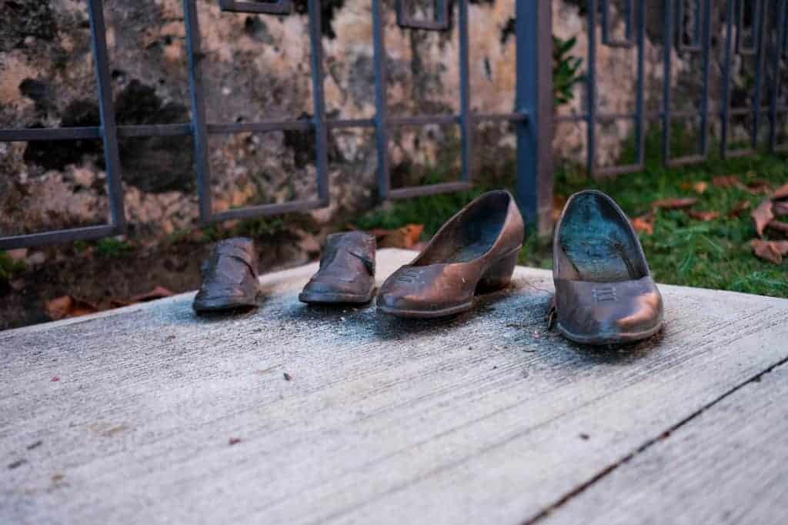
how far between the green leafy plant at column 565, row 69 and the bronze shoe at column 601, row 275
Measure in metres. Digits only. 0.710
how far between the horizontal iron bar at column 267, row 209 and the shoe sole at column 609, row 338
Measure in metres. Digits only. 0.465
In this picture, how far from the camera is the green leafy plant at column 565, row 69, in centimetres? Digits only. 155.0
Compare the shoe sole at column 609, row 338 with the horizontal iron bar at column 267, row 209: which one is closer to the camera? shoe sole
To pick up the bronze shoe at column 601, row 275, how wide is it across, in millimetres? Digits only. 85
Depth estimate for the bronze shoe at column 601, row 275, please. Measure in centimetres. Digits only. 91.9
